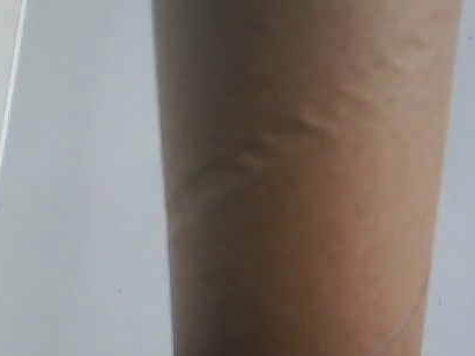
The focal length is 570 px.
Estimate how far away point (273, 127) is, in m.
0.082
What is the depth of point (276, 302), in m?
0.090
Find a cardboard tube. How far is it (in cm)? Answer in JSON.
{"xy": [305, 106], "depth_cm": 8.0}
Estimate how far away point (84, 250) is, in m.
0.669
